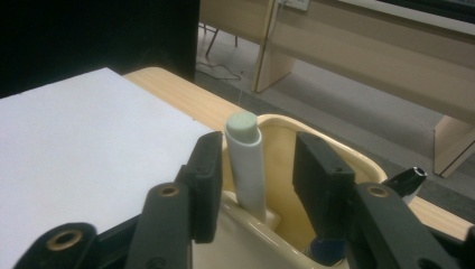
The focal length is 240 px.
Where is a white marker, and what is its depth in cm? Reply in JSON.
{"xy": [247, 160], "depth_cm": 8.5}
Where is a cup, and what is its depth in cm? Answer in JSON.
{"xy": [278, 151], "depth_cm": 17.2}
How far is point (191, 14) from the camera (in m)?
1.072
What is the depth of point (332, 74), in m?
2.237
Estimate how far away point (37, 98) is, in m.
0.315
